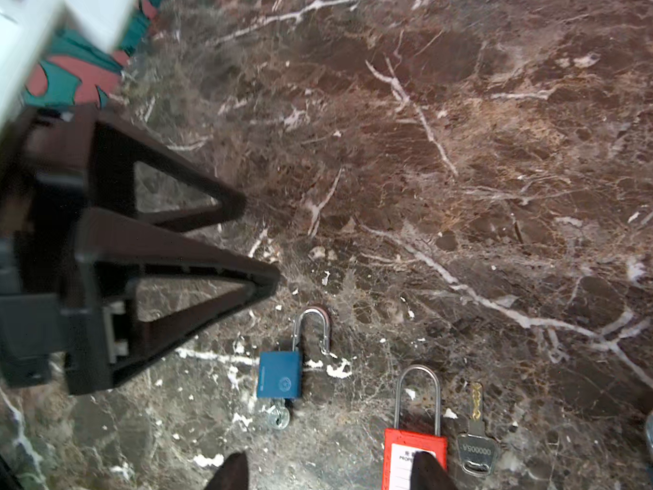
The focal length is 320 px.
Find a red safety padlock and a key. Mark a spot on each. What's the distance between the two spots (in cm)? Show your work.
Red safety padlock: at (399, 469), depth ≈ 20.4 cm
Key: at (479, 448), depth ≈ 20.7 cm
Offset across the image ≈ 5.3 cm
Depth offset = 20.7 - 20.4 = 0.3 cm
Distance = sqrt(offset across the image^2 + depth offset^2) = sqrt(5.3^2 + 0.3^2) = 5.3 cm
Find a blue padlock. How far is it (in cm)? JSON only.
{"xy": [279, 364], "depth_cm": 26.4}
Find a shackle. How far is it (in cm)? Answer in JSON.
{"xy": [418, 366], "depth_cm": 22.6}
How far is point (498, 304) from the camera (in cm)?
22.9
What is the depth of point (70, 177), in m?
0.117
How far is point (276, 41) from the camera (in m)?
0.416
